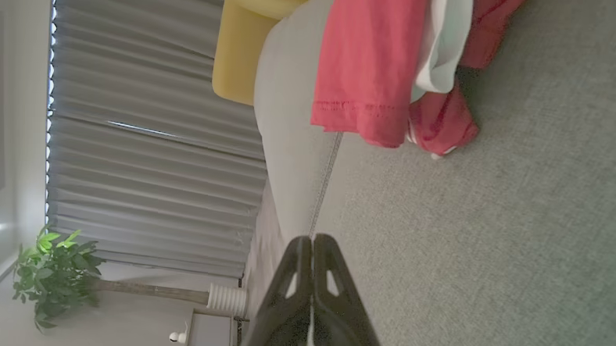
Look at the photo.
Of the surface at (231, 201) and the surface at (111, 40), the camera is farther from the surface at (231, 201).
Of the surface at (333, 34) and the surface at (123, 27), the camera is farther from the surface at (123, 27).
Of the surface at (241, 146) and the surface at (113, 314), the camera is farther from the surface at (241, 146).
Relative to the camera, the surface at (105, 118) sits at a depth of 11.8 ft.
